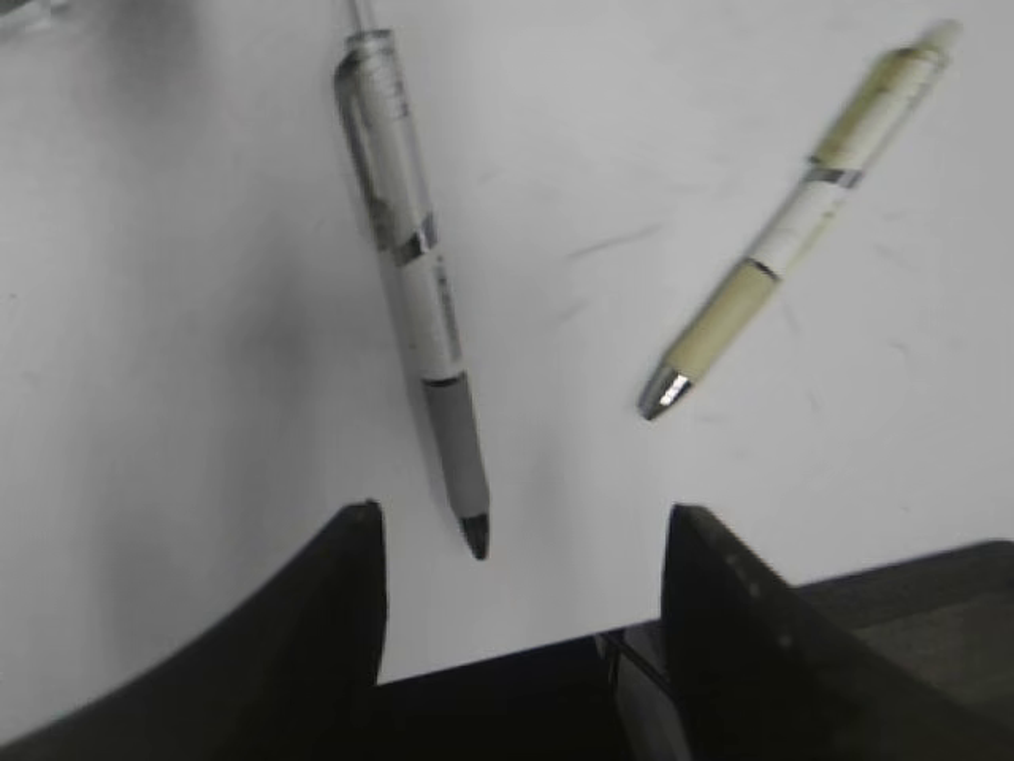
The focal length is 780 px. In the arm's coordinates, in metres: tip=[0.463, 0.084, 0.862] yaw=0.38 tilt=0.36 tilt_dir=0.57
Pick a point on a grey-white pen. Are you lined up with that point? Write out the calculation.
Grey-white pen: pixel (414, 286)
Spot straight below the gripper: (397, 384)
Gap right in the picture ≈ 0.005 m
Gap up in the picture ≈ 0.026 m
Picture right, in the arm's axes = (cos(yaw), sin(yaw)) = (cos(0.38), sin(0.38)) = (0.929, 0.371)
Picture up, in the arm's axes = (-sin(yaw), cos(yaw)) = (-0.371, 0.929)
Move = gap right · picture right + gap up · picture up = 0.005 · (0.929, 0.371) + 0.026 · (-0.371, 0.929) = (-0.005, 0.026) m
New position = tip + move = (0.463, 0.084) + (-0.005, 0.026) = (0.458, 0.110) m
Distance to move = √((-0.005)² + 0.026²) = 0.026 m
Lined up (within 0.02 m)? 0.026 ≥ 0.02, so no
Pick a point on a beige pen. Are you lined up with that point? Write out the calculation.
Beige pen: pixel (785, 230)
Spot straight below the gripper: (397, 384)
Gap right in the picture ≈ 0.119 m
Gap up in the picture ≈ 0.034 m
Picture right, in the arm's axes = (cos(yaw), sin(yaw)) = (cos(0.38), sin(0.38)) = (0.929, 0.371)
Picture up, in the arm's axes = (-sin(yaw), cos(yaw)) = (-0.371, 0.929)
Move = gap right · picture right + gap up · picture up = 0.119 · (0.929, 0.371) + 0.034 · (-0.371, 0.929) = (0.098, 0.076) m
New position = tip + move = (0.463, 0.084) + (0.098, 0.076) = (0.561, 0.160) m
Distance to move = √(0.098² + 0.076²) = 0.124 m
Lined up (within 0.02 m)? 0.124 ≥ 0.02, so no
